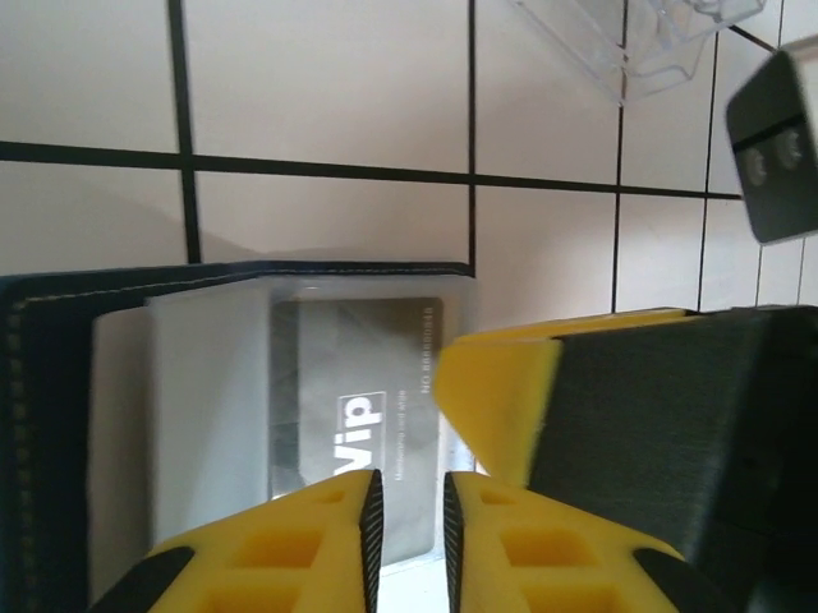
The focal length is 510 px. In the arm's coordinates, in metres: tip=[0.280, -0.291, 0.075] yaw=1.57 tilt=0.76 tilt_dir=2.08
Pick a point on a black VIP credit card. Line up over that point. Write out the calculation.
Black VIP credit card: at (353, 408)
Where the gripper would land: (283, 418)
Offset right in the image ≈ 0.022 m
Offset up in the image ≈ -0.001 m
Image right, in the arm's axes = (cos(yaw), sin(yaw)) = (cos(1.57), sin(1.57)) = (0.001, 1.000)
Image up, in the arm's axes = (-sin(yaw), cos(yaw)) = (-1.000, 0.001)
Move = offset right × image right + offset up × image up = 0.022 × (0.001, 1.000) + (-0.001) × (-1.000, 0.001) = (0.001, 0.022) m
Target = tip + move = (0.280, -0.291) + (0.001, 0.022) = (0.281, -0.269) m
Distance to move = √(0.001² + 0.022²) = 0.022 m
Lined up to begin with (within 0.02 m)? 0.022 ≥ 0.02, so no
